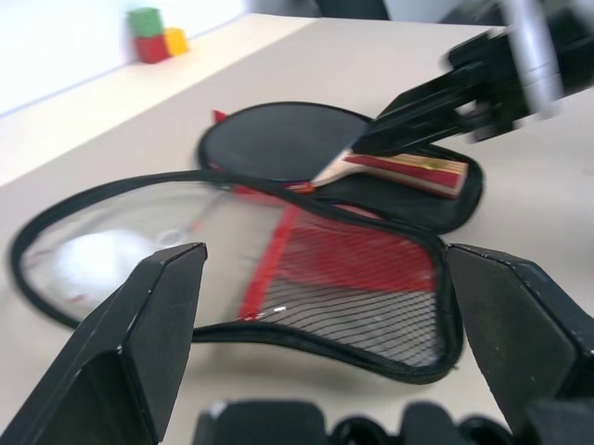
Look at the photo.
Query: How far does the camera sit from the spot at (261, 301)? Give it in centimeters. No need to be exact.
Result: about 23 cm
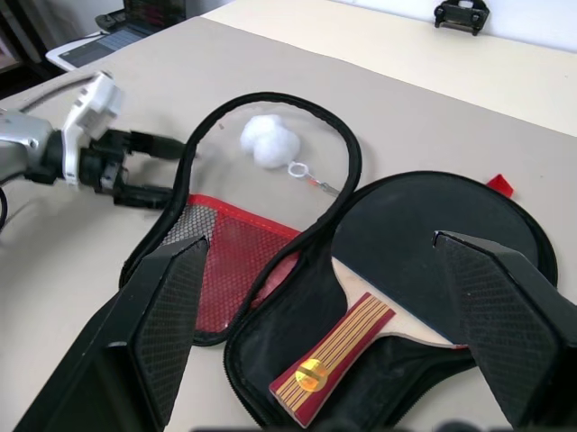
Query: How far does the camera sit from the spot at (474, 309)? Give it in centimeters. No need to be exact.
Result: about 9 cm
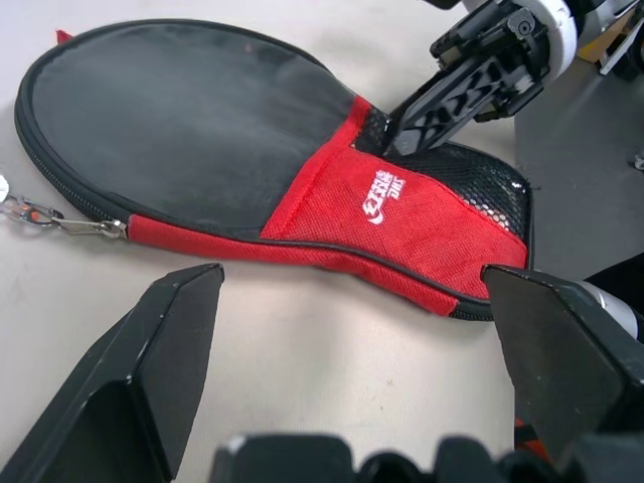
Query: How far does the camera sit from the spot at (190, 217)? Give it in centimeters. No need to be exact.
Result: about 17 cm
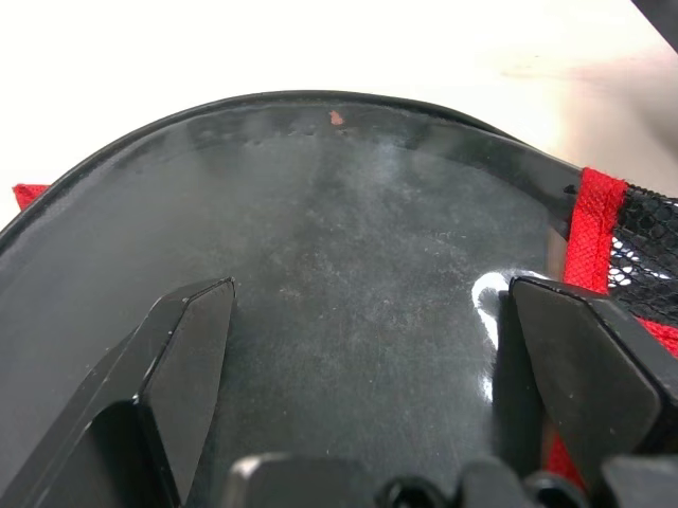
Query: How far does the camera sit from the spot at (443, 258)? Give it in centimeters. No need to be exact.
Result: about 11 cm
